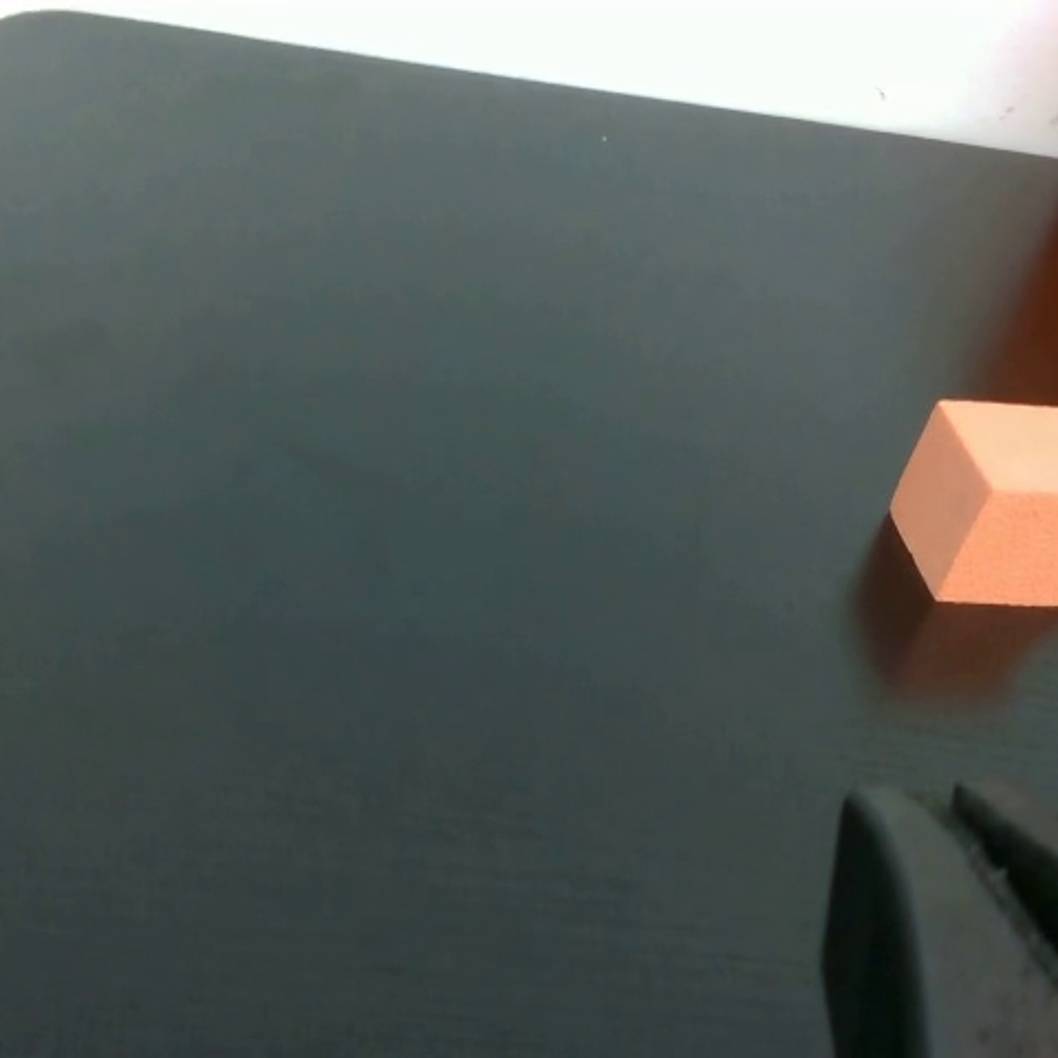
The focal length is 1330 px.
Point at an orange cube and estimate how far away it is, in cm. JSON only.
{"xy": [1001, 499], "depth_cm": 31.6}
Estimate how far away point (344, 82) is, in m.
0.53
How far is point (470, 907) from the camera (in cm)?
25.1
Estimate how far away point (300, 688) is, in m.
0.29
